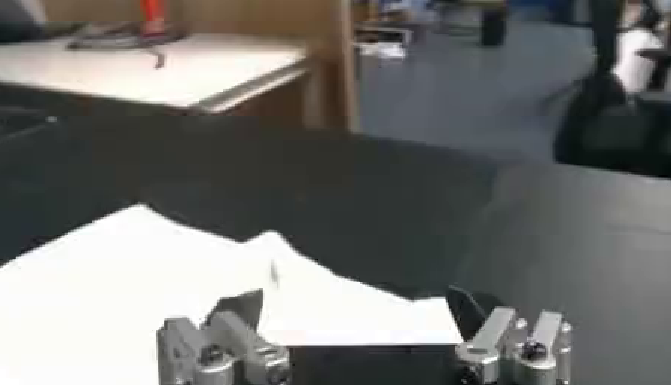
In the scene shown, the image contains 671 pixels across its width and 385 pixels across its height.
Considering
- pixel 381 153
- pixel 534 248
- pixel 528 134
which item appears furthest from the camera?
pixel 528 134

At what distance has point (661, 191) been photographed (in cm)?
45.7

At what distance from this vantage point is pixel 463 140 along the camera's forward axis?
2.892 m

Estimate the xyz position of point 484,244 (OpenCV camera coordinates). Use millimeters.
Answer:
(120, 42, 393)

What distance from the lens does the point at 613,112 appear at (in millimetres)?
1374

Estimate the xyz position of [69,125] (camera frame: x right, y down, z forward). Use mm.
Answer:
(-388, -97, 699)

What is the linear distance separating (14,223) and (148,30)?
115.6cm

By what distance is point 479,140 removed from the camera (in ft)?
9.475

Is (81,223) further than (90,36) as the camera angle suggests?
No

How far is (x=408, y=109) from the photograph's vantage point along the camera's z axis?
3380 millimetres

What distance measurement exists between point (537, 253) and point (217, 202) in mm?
292

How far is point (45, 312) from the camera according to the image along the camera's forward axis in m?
0.332

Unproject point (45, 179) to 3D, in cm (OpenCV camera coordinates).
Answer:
(-32.5, -1.5, 53.9)

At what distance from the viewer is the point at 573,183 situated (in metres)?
0.478

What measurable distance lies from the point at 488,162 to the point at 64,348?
428 millimetres

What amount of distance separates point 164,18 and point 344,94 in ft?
2.799

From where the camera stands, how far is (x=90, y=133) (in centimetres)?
66.9

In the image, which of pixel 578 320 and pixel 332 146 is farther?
pixel 332 146

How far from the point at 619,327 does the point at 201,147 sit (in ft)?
1.578

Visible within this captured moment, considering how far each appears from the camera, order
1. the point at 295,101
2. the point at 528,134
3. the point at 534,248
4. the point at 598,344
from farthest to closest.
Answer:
the point at 528,134
the point at 295,101
the point at 534,248
the point at 598,344

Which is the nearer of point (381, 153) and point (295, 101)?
point (381, 153)

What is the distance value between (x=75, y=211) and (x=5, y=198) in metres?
0.097

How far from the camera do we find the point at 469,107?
3.408 metres
